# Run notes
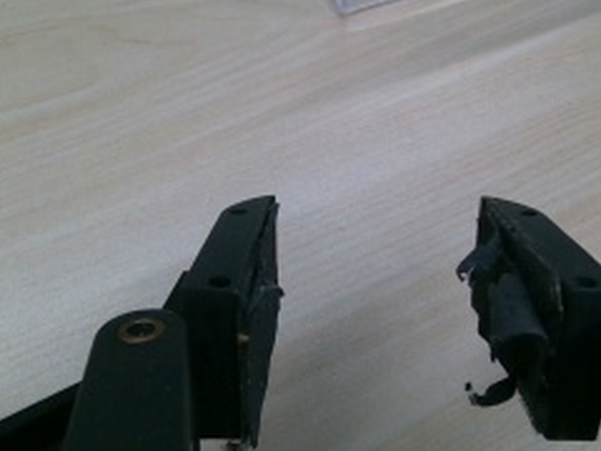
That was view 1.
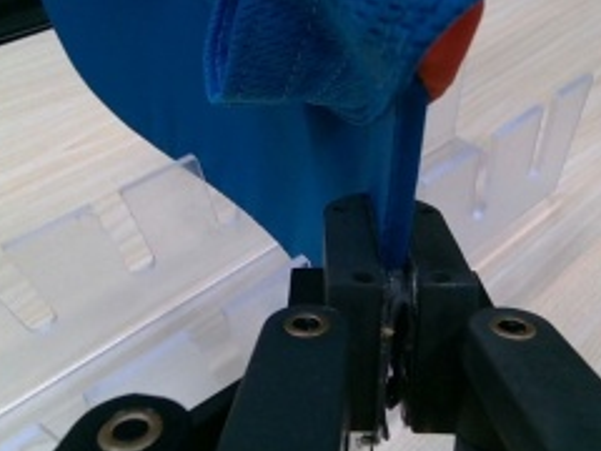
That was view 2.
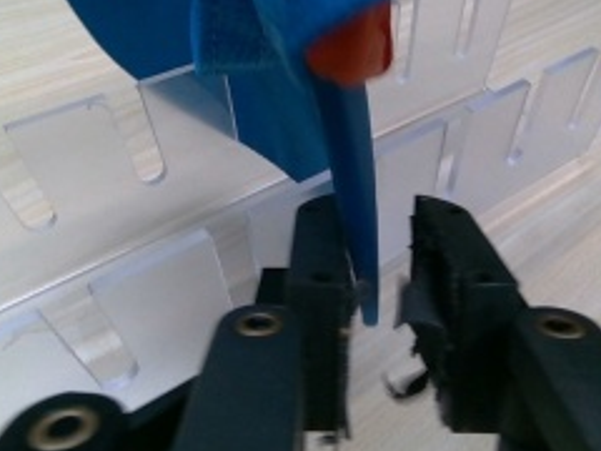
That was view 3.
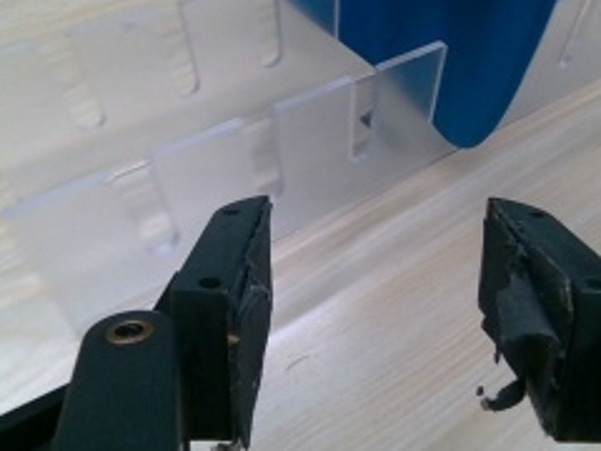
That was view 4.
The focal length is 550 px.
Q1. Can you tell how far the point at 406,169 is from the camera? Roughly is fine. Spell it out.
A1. two hundred thirty millimetres

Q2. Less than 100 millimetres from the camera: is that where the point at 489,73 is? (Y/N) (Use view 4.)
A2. N

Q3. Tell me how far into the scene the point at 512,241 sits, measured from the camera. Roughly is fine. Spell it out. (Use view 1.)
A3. eighty-nine millimetres

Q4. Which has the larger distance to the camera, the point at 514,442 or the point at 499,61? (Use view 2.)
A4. the point at 499,61

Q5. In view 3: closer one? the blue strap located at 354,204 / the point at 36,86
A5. the blue strap located at 354,204

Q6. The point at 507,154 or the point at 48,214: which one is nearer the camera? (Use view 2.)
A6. the point at 507,154

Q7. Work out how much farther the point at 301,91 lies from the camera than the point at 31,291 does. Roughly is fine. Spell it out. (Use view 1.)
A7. thirty-two millimetres

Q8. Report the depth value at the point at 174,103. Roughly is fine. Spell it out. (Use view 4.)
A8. two hundred twenty millimetres

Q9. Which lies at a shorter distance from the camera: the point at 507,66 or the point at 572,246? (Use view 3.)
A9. the point at 572,246

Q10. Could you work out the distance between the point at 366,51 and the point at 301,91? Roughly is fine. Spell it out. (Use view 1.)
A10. twenty-eight millimetres

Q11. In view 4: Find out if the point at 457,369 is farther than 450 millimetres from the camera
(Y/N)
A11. N

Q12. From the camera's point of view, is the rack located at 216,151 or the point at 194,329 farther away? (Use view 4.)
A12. the rack located at 216,151

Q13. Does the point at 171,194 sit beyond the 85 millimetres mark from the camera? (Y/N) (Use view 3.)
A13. Y

